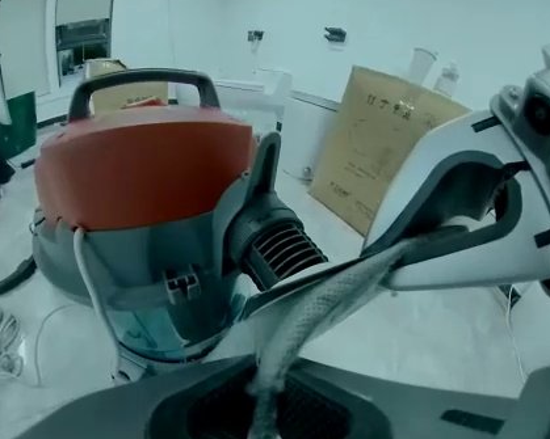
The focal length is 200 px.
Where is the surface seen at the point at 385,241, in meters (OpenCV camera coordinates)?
(0.061, 0.011, 0.103)

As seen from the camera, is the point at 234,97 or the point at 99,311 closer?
the point at 99,311

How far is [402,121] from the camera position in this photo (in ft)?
2.105

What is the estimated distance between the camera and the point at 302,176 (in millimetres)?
1197

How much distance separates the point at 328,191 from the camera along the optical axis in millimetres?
974

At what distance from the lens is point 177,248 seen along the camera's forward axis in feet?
0.443

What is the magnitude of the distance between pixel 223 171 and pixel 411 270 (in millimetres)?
129

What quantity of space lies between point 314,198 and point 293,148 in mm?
325

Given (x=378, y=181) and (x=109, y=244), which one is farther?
(x=378, y=181)

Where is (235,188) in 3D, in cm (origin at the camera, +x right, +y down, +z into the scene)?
(-2.7, -2.2, 13.9)

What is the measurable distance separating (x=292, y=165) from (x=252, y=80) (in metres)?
1.322

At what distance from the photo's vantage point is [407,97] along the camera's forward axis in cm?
60.9

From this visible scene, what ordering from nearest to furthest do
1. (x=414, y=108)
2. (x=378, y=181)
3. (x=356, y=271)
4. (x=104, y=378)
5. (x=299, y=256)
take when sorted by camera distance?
(x=356, y=271) → (x=299, y=256) → (x=104, y=378) → (x=414, y=108) → (x=378, y=181)

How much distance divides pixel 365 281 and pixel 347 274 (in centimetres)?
1.1

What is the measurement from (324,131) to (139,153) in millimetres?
1061

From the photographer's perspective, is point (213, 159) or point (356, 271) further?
point (213, 159)

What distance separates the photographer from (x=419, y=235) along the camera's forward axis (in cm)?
9.9

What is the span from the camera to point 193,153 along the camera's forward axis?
0.117 metres

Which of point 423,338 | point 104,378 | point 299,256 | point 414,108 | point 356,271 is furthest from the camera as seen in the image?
point 414,108

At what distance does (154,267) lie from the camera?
129 millimetres

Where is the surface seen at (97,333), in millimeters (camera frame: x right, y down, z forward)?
(-414, 247, 308)

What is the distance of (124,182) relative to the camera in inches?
3.87

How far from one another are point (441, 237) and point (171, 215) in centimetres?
15.7
